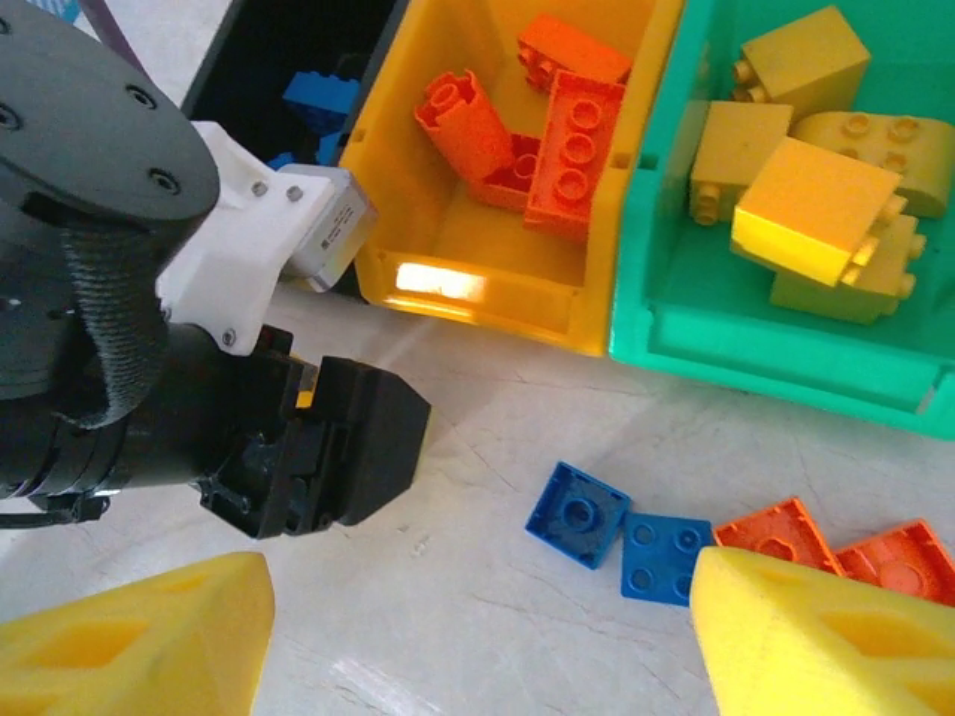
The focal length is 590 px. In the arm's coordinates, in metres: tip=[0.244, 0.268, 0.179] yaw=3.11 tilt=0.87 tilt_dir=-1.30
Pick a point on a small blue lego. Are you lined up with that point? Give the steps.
Small blue lego: pixel (320, 97)
Going straight down, the gripper lands at: (612, 578)
Gap right in the image ≈ -0.135 m
Gap up in the image ≈ 0.260 m
Image right, in the arm's axes = (cos(yaw), sin(yaw)) = (cos(3.11), sin(3.11)) = (-1.000, 0.032)
Image up, in the arm's axes = (-sin(yaw), cos(yaw)) = (-0.032, -1.000)
Move = gap right × image right + gap up × image up = -0.135 × (-1.000, 0.032) + 0.260 × (-0.032, -1.000) = (0.127, -0.264) m
Target = tip + move = (0.244, 0.268) + (0.127, -0.264) = (0.371, 0.004) m
Distance to move = √(0.127² + (-0.264)²) = 0.293 m
Lined up (within 0.02 m)? 0.293 ≥ 0.02, so no
